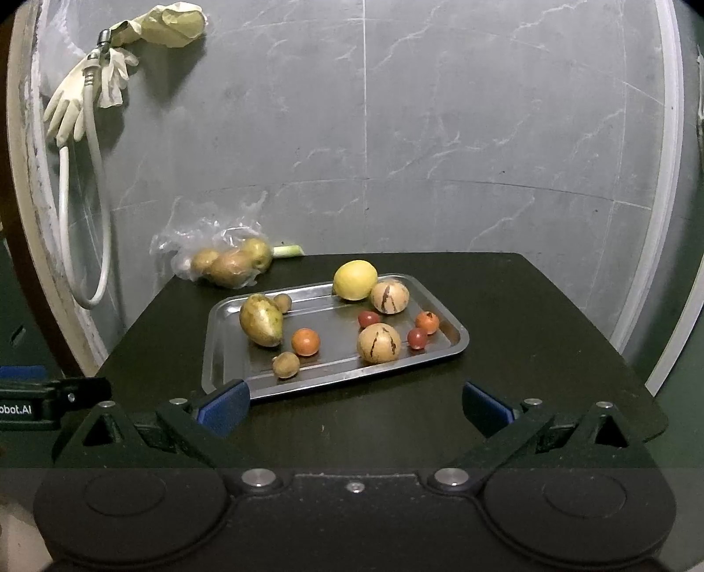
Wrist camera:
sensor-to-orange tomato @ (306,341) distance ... 32.5 cm
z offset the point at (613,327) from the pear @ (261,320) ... 34.7 cm
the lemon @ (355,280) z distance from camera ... 40.4 cm
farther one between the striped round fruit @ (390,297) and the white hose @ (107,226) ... the white hose
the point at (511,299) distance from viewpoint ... 44.0 cm
